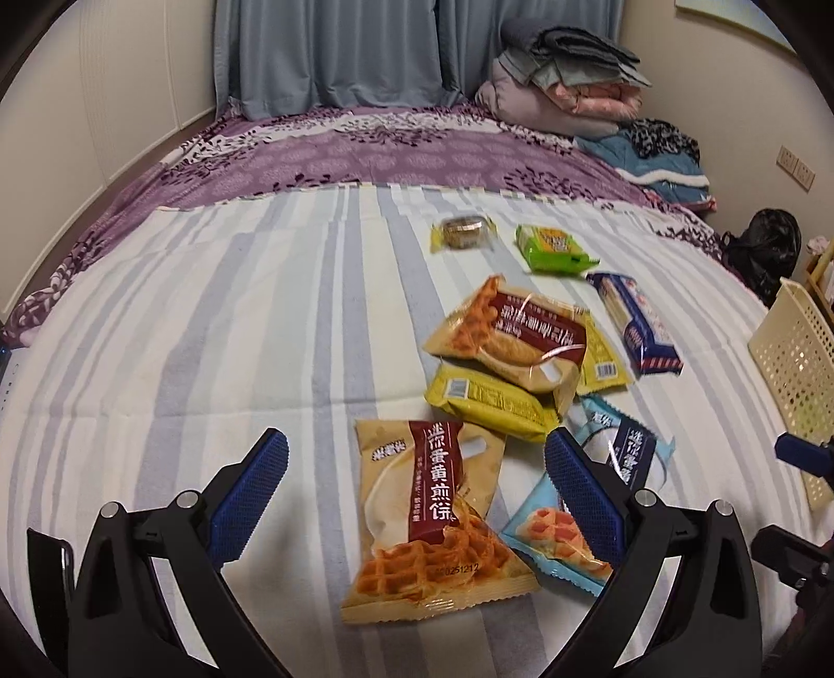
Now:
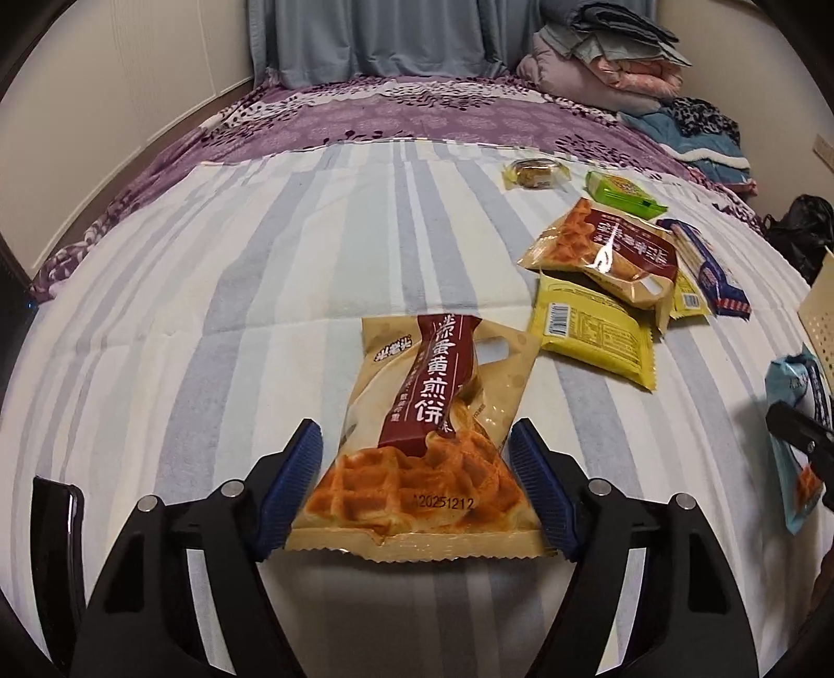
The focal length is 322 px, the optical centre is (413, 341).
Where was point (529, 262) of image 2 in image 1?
[432, 347]
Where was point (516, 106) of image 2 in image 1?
[469, 139]
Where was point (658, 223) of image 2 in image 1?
[588, 278]
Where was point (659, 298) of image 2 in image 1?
[557, 384]
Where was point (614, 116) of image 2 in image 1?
[570, 142]
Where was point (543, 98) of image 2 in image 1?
[499, 127]
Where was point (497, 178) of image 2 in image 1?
[425, 240]
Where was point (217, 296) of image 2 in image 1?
[163, 380]
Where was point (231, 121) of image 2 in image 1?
[190, 157]
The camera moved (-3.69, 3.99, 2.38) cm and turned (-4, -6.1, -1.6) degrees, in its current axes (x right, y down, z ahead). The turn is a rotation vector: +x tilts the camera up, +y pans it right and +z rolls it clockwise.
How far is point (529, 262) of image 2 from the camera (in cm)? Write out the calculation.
Same point in image 1: (432, 347)
Lens distortion: too large to triangulate
Depth: about 18.7 cm
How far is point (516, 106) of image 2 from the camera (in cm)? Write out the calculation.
Same point in image 1: (469, 139)
Lens distortion: too large to triangulate
Depth: about 74.4 cm
